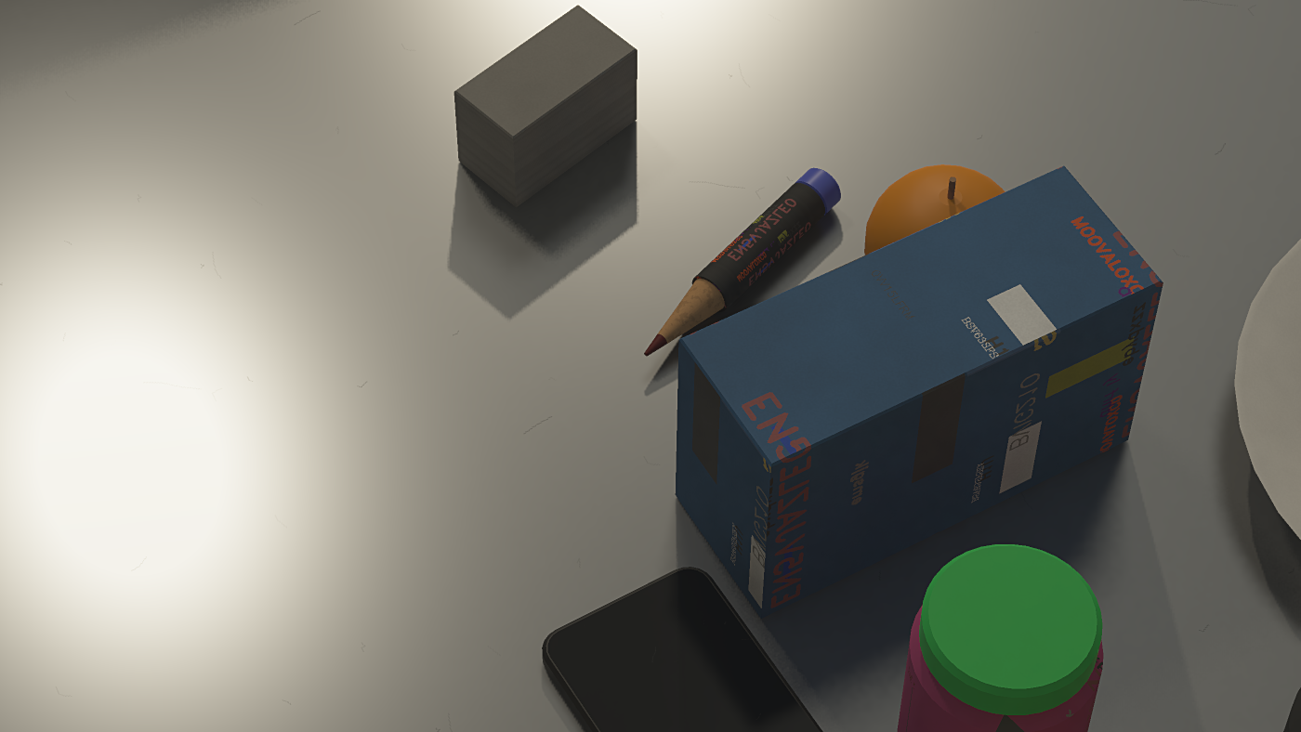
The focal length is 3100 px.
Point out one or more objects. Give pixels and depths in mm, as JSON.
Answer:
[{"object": "jar", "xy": [1004, 647], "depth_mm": 978}, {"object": "block", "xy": [546, 105], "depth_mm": 1196}]

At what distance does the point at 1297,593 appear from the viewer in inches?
43.91

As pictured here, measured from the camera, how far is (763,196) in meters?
1.224

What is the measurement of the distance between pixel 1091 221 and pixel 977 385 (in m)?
0.078

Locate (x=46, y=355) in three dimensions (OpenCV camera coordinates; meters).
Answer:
(-0.229, -0.004, 1.176)

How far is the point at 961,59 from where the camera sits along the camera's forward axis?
4.161 ft

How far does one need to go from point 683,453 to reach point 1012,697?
0.187 metres

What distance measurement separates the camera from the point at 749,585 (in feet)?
3.618

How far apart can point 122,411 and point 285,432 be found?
0.205 ft

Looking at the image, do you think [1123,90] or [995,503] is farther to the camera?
[1123,90]

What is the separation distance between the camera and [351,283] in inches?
47.13

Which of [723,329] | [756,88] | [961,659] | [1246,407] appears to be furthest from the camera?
[756,88]

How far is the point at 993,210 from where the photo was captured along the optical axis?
1096 mm

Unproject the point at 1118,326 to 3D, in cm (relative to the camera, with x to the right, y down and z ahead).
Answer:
(16.3, -1.4, 108.5)

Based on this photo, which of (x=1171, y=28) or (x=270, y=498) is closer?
(x=270, y=498)

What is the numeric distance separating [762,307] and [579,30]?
19.8cm

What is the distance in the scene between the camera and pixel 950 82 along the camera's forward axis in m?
1.261

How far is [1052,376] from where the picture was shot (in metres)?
1.086
